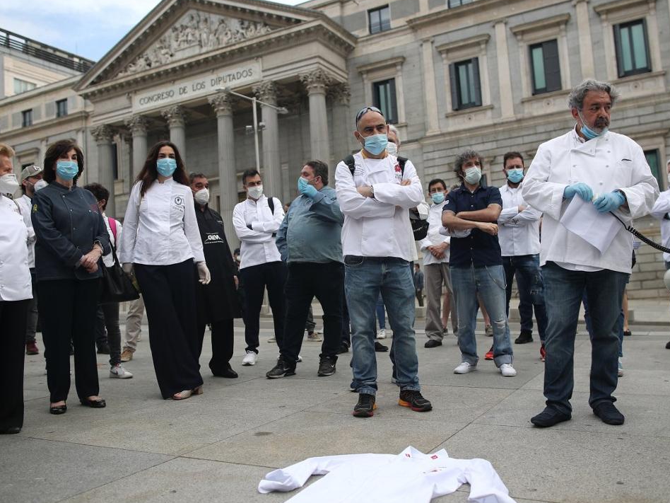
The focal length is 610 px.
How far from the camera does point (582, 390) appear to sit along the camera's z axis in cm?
478

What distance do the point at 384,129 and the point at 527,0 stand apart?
25.7 m

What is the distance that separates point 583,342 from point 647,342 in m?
0.89

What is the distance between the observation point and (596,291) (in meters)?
3.94

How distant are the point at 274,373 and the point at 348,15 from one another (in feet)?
96.9

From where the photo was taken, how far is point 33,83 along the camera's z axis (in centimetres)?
5966

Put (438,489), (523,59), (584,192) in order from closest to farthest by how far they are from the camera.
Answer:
(438,489) < (584,192) < (523,59)

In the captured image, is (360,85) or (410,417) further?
(360,85)

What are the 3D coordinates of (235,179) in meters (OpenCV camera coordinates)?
(-5.46, -3.98, 34.13)

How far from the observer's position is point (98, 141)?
128ft

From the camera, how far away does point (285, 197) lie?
112ft

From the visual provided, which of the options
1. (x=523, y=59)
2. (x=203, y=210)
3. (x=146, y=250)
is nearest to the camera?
(x=146, y=250)

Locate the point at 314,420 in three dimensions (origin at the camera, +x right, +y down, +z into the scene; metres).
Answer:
(-0.13, 1.14, 4.15)

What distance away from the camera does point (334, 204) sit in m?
6.29

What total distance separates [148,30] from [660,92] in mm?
27372

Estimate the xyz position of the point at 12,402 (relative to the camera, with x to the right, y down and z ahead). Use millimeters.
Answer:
(-2209, 1033, 4370)

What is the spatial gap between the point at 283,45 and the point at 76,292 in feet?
93.8

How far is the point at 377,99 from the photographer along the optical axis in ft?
103

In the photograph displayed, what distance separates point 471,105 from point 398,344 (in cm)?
2548

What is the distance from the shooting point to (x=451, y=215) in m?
5.83

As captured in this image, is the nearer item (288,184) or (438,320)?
(438,320)

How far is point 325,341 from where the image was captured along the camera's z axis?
6529mm

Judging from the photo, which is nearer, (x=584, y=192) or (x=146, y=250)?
(x=584, y=192)
